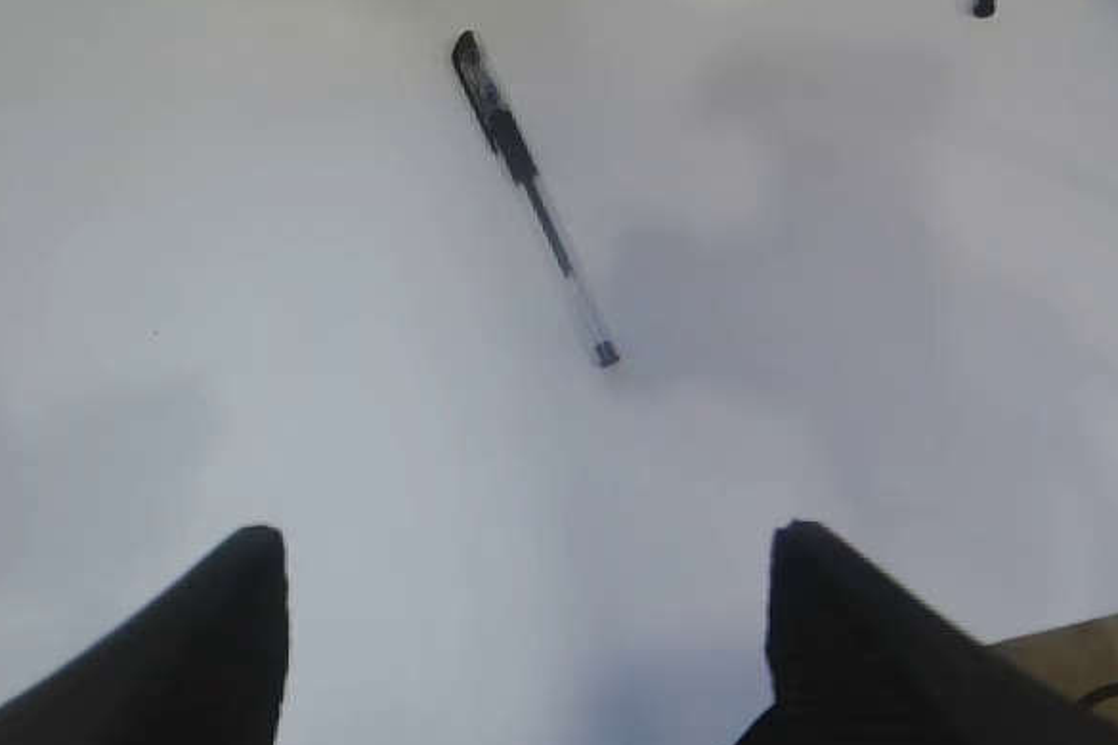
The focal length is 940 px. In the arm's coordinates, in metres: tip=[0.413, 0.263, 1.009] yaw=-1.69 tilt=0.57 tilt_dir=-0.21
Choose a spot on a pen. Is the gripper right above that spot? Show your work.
Pen: at (497, 121)
Going straight down, the gripper lands at: (480, 554)
Gap right in the picture: about 0.003 m
Gap up in the picture: about 0.173 m
Picture right, in the arm's axes = (cos(yaw), sin(yaw)) = (cos(-1.69), sin(-1.69)) = (-0.119, -0.993)
Picture up, in the arm's axes = (-sin(yaw), cos(yaw)) = (0.993, -0.119)
Move = gap right * picture right + gap up * picture up = 0.003 * (-0.119, -0.993) + 0.173 * (0.993, -0.119) = (0.171, -0.024) m
New position = tip + move = (0.413, 0.263) + (0.171, -0.024) = (0.584, 0.239) m
Distance to move = sqrt(0.171^2 + (-0.024)^2) = 0.173 m
Lined up (within 0.02 m)? 0.173 >= 0.02, so no
